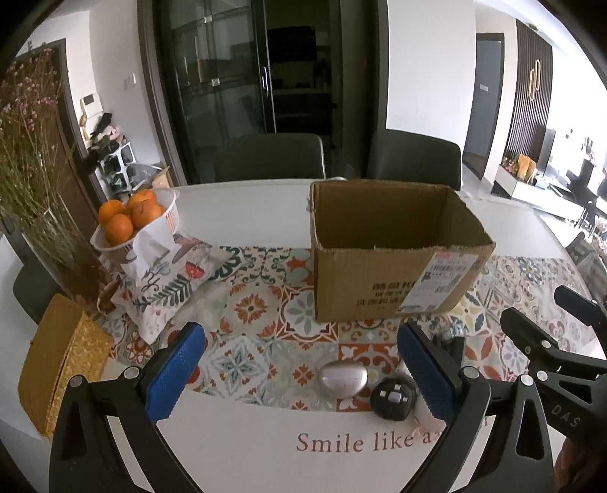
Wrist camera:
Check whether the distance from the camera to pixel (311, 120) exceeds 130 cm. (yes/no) yes
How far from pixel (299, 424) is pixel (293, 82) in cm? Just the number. 188.2
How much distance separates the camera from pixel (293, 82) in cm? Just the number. 137.0
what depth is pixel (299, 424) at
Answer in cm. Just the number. 23.9
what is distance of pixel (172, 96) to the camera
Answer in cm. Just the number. 119.1
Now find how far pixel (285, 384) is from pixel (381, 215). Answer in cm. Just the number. 30.0
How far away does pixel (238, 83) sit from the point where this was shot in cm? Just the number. 117.7
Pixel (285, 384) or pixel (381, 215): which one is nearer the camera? pixel (285, 384)
